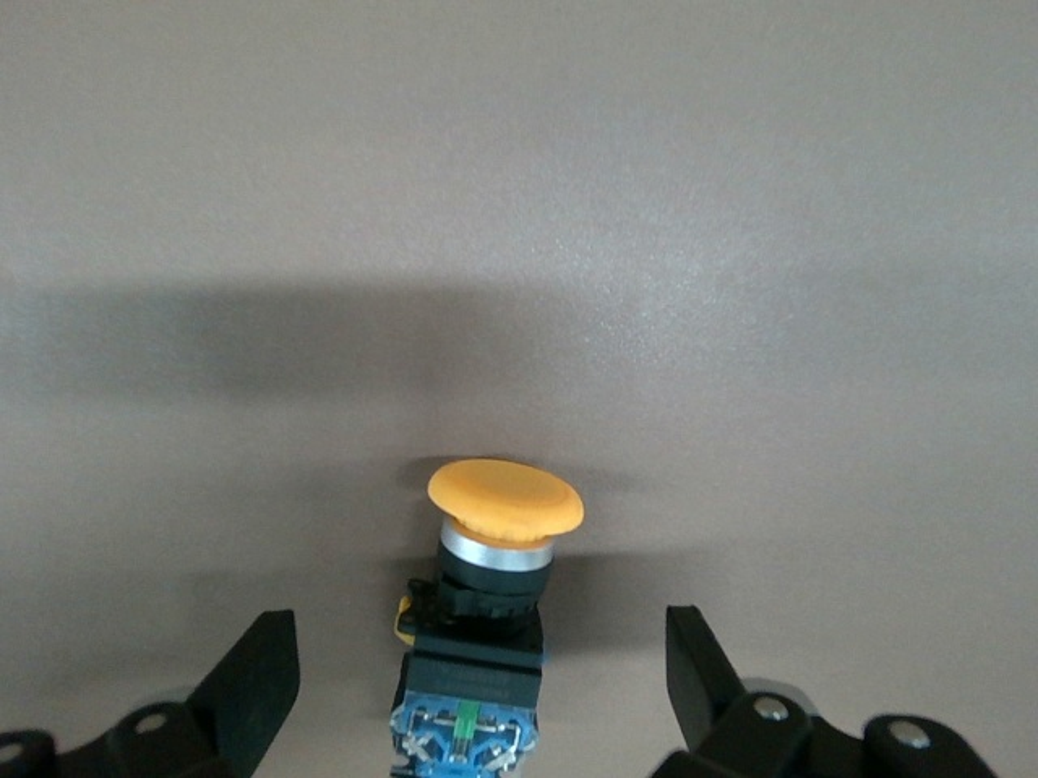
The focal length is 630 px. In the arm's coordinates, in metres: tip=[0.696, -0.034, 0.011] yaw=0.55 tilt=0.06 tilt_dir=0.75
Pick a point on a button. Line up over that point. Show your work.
Button: pixel (482, 608)
Spot straight below the gripper: (481, 619)
Gap right in the image ≈ 0.001 m
Gap up in the image ≈ 0.008 m
Image right, in the arm's axes = (cos(yaw), sin(yaw)) = (cos(0.55), sin(0.55)) = (0.853, 0.523)
Image up, in the arm's axes = (-sin(yaw), cos(yaw)) = (-0.523, 0.853)
Move = gap right × image right + gap up × image up = 0.001 × (0.853, 0.523) + 0.008 × (-0.523, 0.853) = (-0.003, 0.007) m
Target = tip + move = (0.696, -0.034) + (-0.003, 0.007) = (0.693, -0.027) m
Distance to move = √((-0.003)² + 0.007²) = 0.008 m
Lined up before moving (within 0.02 m)? 0.008 < 0.02, so yes
